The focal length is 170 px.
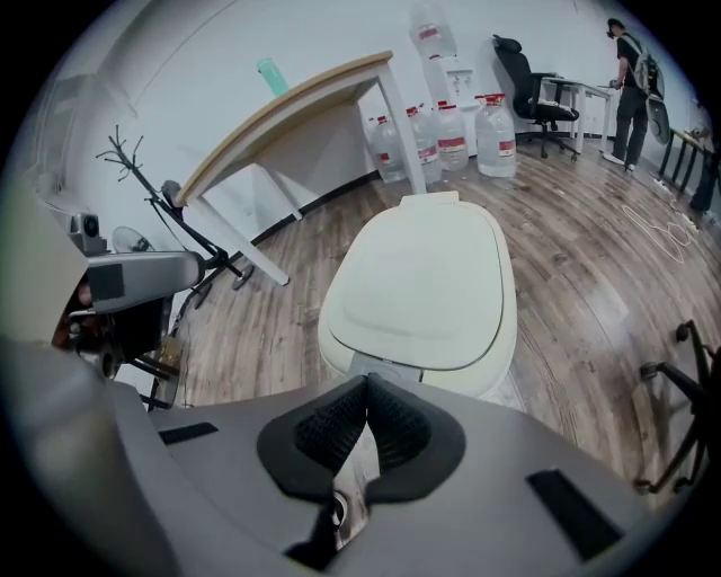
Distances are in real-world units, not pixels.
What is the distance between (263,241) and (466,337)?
233.1 cm

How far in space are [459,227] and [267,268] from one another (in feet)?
3.724

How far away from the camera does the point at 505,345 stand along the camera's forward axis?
0.122 m

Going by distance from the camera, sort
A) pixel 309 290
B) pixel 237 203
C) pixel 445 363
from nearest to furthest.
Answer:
pixel 445 363
pixel 309 290
pixel 237 203

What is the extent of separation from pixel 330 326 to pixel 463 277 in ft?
0.534

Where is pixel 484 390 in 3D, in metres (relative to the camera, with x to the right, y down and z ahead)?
(0.105, 0.084, 0.116)

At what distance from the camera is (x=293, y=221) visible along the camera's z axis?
1.850 metres

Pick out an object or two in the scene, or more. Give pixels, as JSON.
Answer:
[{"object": "coat rack", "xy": [158, 196]}, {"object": "wooden-topped table", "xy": [288, 112]}]

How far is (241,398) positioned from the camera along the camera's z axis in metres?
0.748

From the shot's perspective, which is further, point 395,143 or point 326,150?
point 326,150

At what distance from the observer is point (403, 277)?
0.657 feet

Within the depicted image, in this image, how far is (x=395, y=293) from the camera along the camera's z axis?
19.2 centimetres

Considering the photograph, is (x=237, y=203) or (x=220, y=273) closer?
(x=237, y=203)

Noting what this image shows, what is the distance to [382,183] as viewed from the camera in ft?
4.931

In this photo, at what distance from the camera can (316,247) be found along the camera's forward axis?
4.141 ft

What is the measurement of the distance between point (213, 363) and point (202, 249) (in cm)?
170.6

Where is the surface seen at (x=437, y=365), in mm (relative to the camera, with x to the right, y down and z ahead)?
(66, 63, 134)

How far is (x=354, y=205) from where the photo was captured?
1.419 meters
